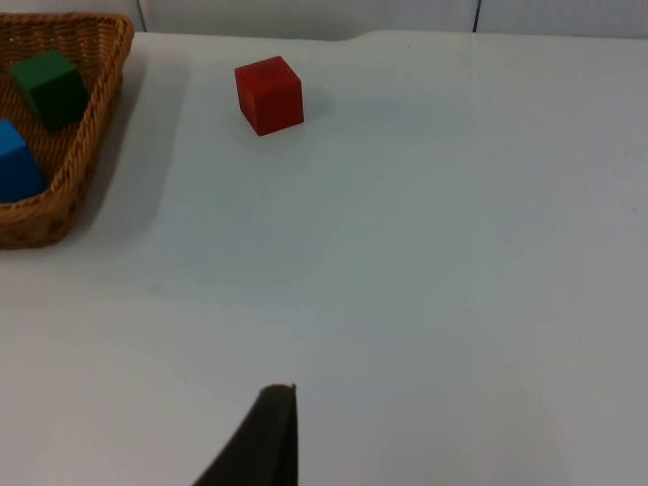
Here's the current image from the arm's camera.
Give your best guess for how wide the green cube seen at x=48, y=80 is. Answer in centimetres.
Around 5.4 centimetres.

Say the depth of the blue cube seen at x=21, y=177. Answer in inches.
Around 20.6 inches.

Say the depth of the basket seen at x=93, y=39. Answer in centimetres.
Around 64.7 centimetres.

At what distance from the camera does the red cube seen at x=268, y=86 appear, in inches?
Around 22.7 inches.

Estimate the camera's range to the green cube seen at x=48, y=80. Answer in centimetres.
Around 56.9 centimetres.

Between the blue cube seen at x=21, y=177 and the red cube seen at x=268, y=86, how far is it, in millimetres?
Around 229 millimetres.

